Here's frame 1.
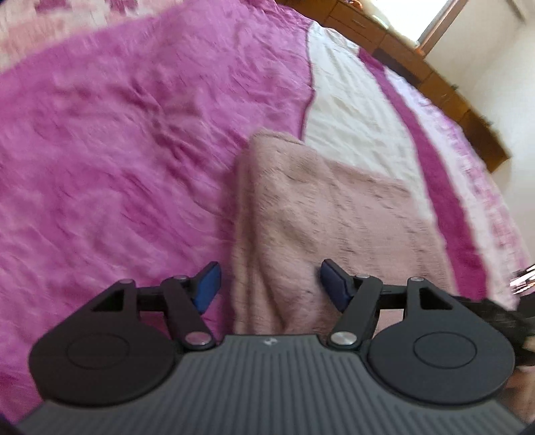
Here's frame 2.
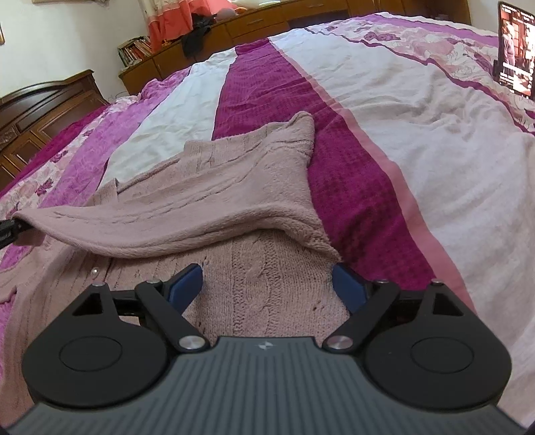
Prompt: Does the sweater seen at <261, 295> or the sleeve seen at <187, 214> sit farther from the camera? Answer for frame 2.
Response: Probably the sleeve.

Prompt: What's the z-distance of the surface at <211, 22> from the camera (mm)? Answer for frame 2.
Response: Close to 1868 millimeters.

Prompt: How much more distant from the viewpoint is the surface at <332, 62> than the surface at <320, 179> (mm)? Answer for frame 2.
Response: 243 millimeters behind.

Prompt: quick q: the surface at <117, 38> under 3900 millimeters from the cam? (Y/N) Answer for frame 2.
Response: Y

